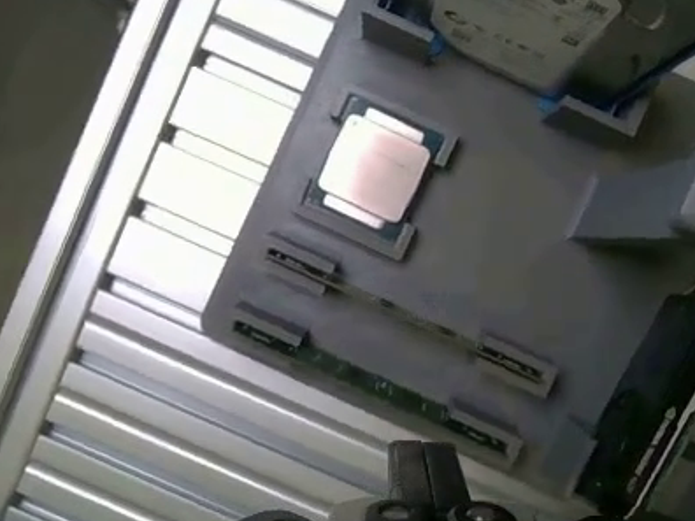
Depth of the grey holder tray at [506, 248] from the viewer?
326 millimetres
What distance separates the spot at pixel [588, 330] from the camera?
325 millimetres
For this image, determine the depth of the slatted metal table at [209, 123].
341 millimetres
What depth would a depth sensor at the camera report for the spot at pixel [627, 393]?
287 millimetres
